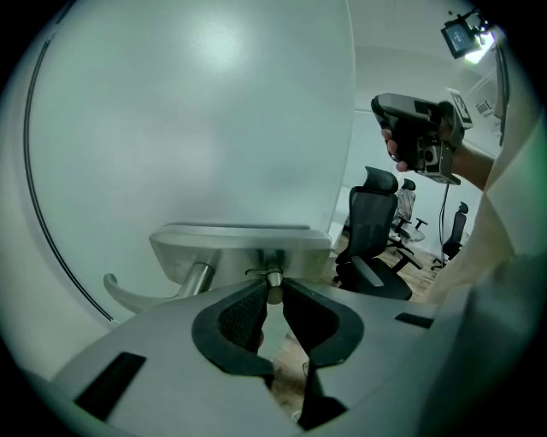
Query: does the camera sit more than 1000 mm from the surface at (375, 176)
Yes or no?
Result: no
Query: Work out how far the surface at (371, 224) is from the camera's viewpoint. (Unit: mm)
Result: Depth: 761 mm.
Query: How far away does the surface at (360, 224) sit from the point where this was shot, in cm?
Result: I'd estimate 74.3 cm.
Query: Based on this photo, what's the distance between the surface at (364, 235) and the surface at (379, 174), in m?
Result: My estimate is 0.414 m.
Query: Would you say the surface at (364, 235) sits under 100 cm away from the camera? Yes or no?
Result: yes
